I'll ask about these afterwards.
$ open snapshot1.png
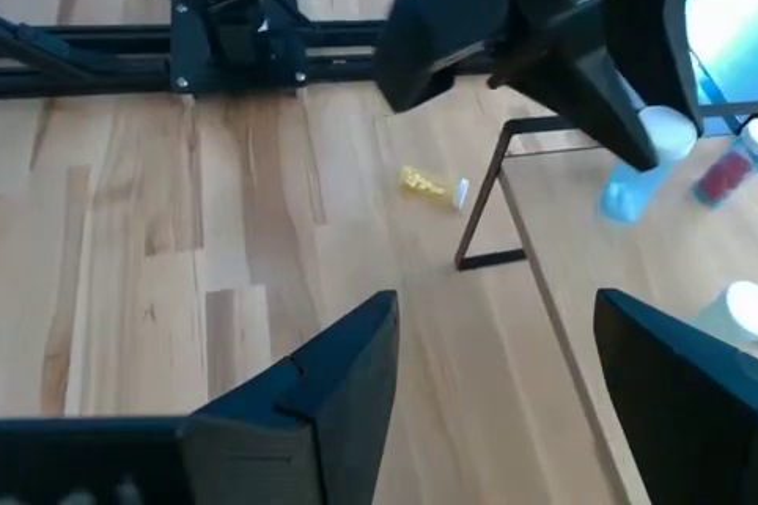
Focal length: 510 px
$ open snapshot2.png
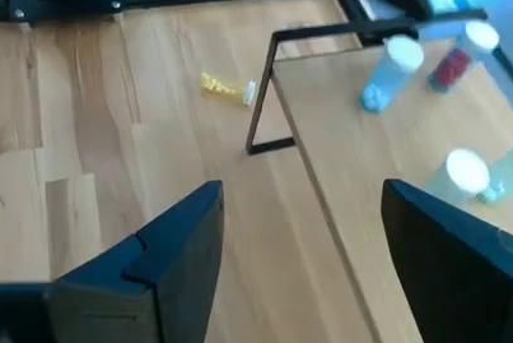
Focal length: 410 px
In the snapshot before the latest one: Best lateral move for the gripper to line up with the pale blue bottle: right.
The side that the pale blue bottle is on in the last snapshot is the right.
